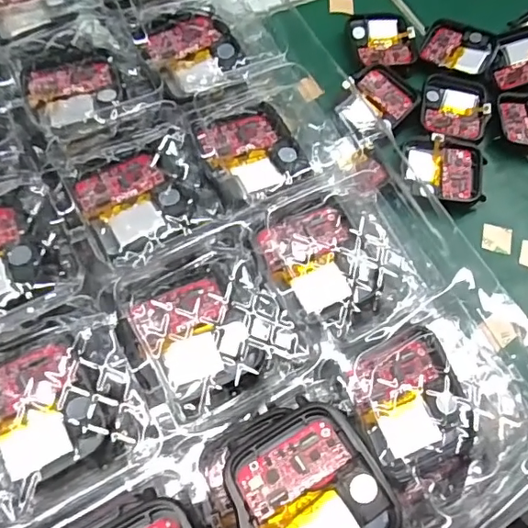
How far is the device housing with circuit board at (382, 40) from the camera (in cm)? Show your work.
Opposite edges: (347, 35), (416, 35)
True span ≈ 4.1 cm
Apparent span = 416 - 347 = 69 px
Focal length ≈ 520 px
Depth = focal length × true span / apparent span = 520 × 4.1 / 69 = 30.9 cm
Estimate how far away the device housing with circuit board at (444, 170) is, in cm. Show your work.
Opposite edges: (404, 164), (486, 164)
True span ≈ 4.3 cm
Apparent span = 486 - 404 = 82 px
Depth = focal length × true span / apparent span = 520 × 4.3 / 82 = 27.3 cm
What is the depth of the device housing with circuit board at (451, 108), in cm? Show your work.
Opposite edges: (422, 97), (491, 116)
True span ≈ 4.0 cm
Apparent span = √((491 - 422)² + (116 - 97)²) = 72 px
Depth = focal length × true span / apparent span = 520 × 4.0 / 72 = 28.9 cm
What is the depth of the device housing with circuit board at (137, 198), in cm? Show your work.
Opposite edges: (80, 213), (189, 164)
True span ≈ 4.3 cm
Apparent span = √((189 - 80)² + (213 - 164)²) = 120 px
Depth = focal length × true span / apparent span = 520 × 4.3 / 120 = 18.6 cm
